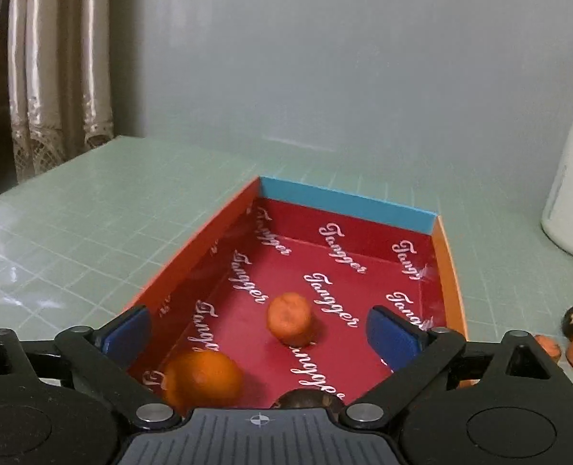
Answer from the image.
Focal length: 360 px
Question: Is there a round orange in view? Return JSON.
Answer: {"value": true}

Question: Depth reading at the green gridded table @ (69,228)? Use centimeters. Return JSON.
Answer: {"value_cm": 30.4}

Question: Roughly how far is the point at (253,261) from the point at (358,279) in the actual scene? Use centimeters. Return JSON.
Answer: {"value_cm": 8.8}

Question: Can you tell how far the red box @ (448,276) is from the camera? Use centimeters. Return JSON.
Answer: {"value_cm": 22.0}

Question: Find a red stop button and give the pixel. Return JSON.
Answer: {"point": null}

